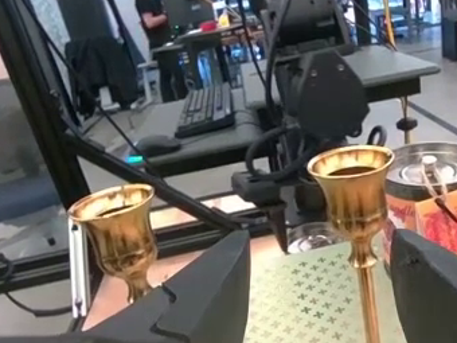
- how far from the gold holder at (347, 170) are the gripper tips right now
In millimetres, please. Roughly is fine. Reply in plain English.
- Straight-line range from the fingertips to the gold holder at (347, 170): 64 millimeters.
